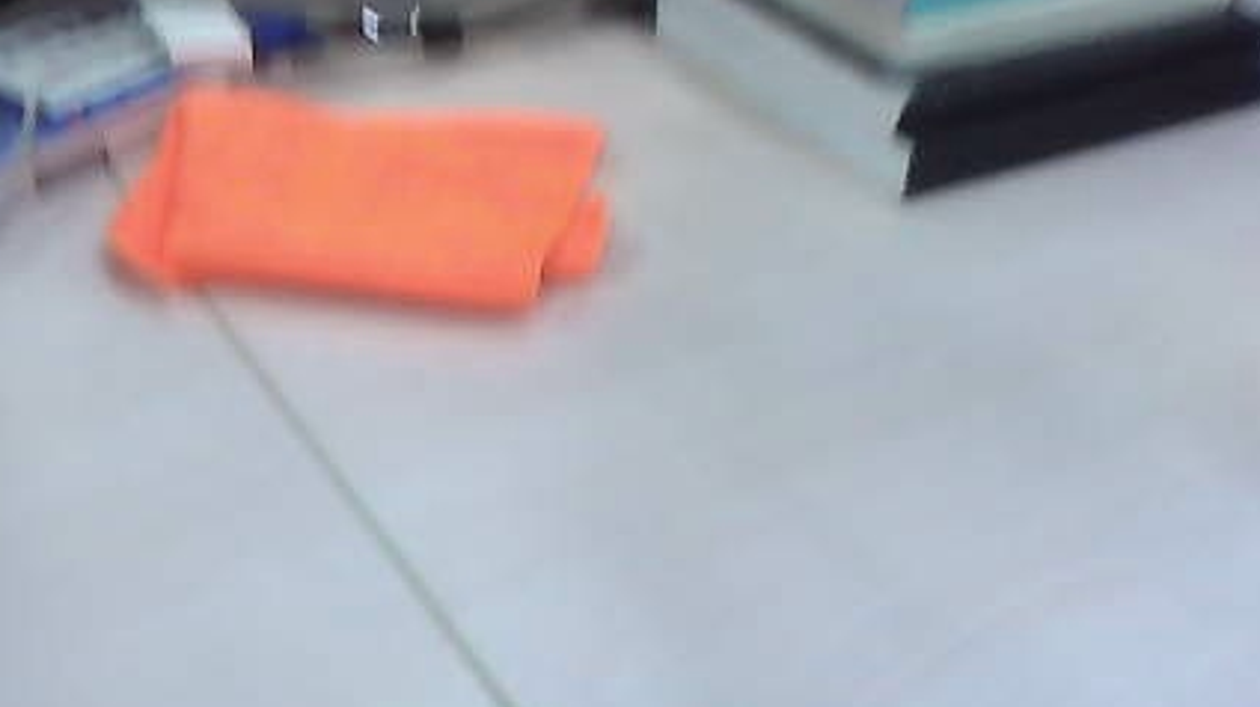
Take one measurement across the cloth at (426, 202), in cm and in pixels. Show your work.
Physical size ≈ 19.6 cm
Endpoints: (135, 184), (603, 214)
Size in pixels = √((603 - 135)² + (214 - 184)²) = 469 px
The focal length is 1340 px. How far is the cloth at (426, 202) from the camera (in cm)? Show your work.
Distance = focal length · physical size / size in pixels = 1340 · 19.6 / 469 = 56.0 cm
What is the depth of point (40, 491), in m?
0.436
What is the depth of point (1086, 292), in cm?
60.2
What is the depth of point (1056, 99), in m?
0.691
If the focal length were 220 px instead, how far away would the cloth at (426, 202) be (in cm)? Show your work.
Distance = focal length · physical size / size in pixels = 220 · 19.6 / 469 = 9.2 cm
